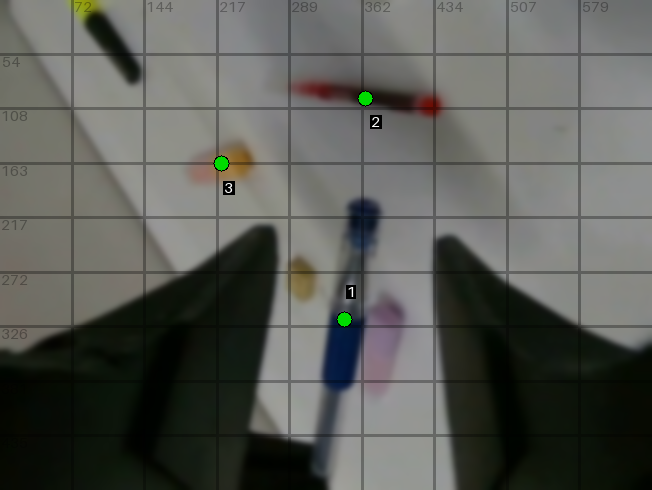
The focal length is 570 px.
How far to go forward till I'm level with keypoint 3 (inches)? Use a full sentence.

Along where the gripper points, the separation between its tips and keypoint 3 is 8.5 inches.

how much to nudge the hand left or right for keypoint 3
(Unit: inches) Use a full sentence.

The arm's lateral step to align the jaws with keypoint 3 is 4.7 inches left.

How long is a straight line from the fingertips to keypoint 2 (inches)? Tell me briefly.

Straight-line range from the fingertips to keypoint 2: 6.8 inches.

